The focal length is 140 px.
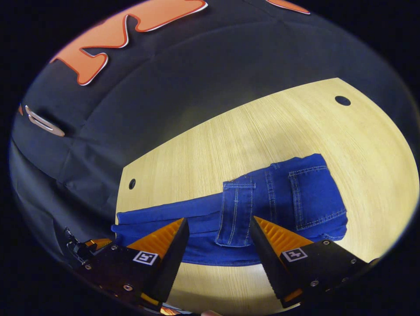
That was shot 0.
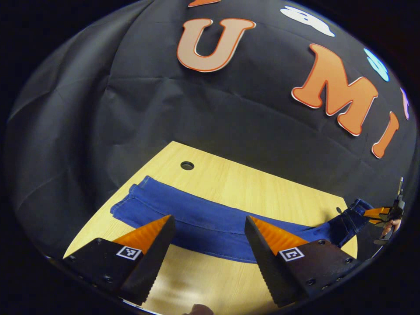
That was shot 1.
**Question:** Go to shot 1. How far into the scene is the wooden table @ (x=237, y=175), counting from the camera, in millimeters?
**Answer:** Maybe 594 mm.

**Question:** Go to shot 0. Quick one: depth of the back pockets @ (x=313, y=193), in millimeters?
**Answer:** It's 167 mm away.

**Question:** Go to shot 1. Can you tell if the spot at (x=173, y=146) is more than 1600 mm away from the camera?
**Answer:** no

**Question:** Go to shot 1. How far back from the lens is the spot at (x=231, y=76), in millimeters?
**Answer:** I'd estimate 393 mm.

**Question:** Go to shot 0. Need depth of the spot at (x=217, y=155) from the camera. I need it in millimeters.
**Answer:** It's roughly 370 mm from the lens.

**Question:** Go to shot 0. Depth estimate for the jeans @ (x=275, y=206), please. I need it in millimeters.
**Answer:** 193 mm.

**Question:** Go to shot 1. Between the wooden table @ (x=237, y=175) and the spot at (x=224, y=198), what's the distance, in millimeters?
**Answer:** Somewhere around 167 mm.

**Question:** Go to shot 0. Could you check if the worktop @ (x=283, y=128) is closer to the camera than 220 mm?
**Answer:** no

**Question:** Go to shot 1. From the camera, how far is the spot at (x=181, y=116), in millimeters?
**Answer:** 599 mm.

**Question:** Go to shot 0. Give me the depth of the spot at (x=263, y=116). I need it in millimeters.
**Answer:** Looks like 360 mm.

